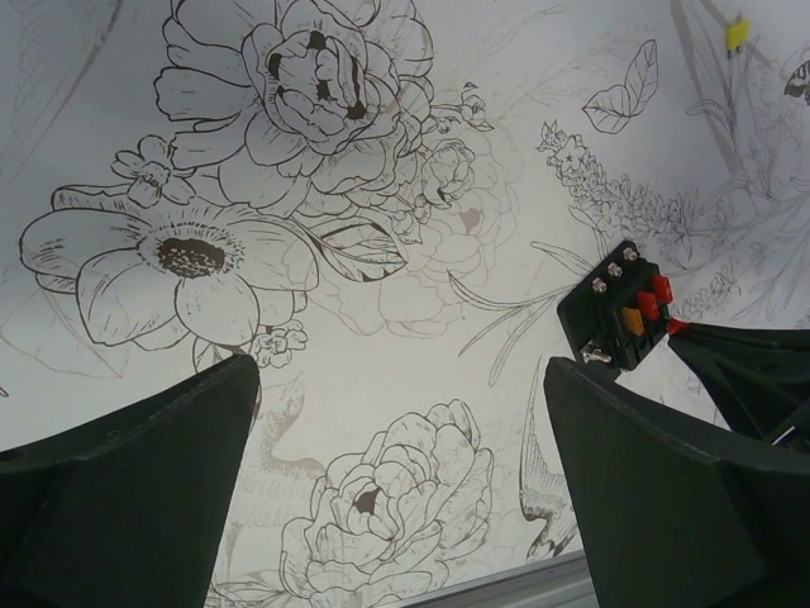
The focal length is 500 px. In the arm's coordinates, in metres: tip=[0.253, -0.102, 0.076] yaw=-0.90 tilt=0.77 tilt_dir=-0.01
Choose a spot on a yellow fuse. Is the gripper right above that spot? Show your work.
Yellow fuse: pixel (630, 316)
Going straight down, the gripper lands at: (300, 304)
Gap right in the picture ≈ 0.192 m
Gap up in the picture ≈ -0.031 m
Picture right, in the arm's axes = (cos(yaw), sin(yaw)) = (cos(-0.90), sin(-0.90)) = (0.622, -0.783)
Picture up, in the arm's axes = (-sin(yaw), cos(yaw)) = (0.783, 0.622)
Move = gap right × picture right + gap up × picture up = 0.192 × (0.622, -0.783) + (-0.031) × (0.783, 0.622) = (0.095, -0.170) m
Goal = tip + move = (0.253, -0.102) + (0.095, -0.170) = (0.348, -0.272) m
Length of the move = √(0.095² + (-0.170)²) = 0.195 m
Lined up (within 0.02 m)? 0.195 ≥ 0.02, so no
